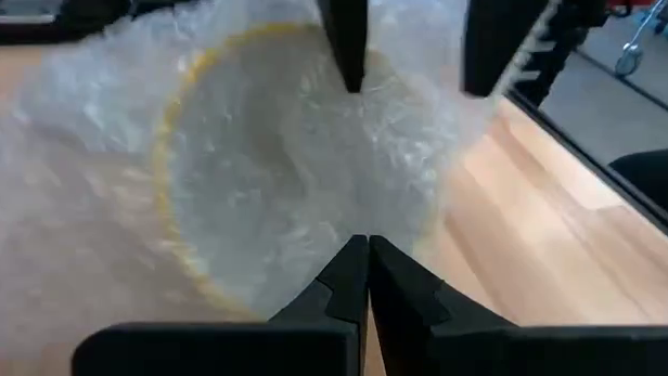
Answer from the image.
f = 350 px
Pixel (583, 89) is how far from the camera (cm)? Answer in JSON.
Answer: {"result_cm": 195.9}
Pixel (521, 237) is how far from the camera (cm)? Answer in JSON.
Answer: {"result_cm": 21.6}
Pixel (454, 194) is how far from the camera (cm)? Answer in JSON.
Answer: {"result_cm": 24.0}
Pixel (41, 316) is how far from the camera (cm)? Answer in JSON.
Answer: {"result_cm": 15.4}
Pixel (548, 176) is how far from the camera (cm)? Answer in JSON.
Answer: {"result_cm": 26.2}
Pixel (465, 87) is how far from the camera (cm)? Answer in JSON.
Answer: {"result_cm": 11.5}
